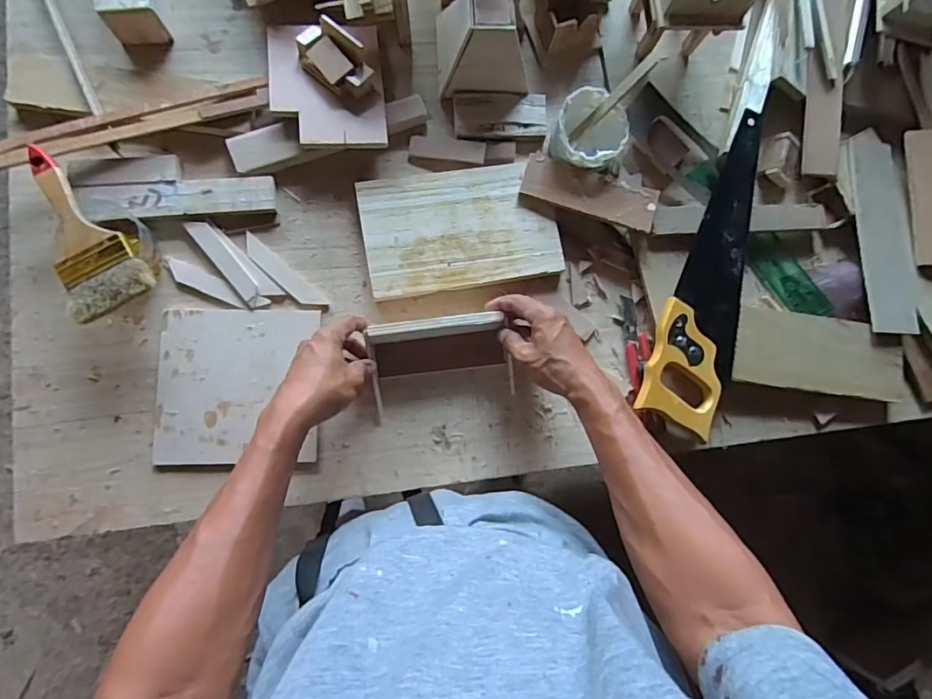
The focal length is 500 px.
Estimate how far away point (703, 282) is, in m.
0.599
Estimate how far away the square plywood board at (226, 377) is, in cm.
56.2
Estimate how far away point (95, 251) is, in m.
0.504
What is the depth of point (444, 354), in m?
0.548
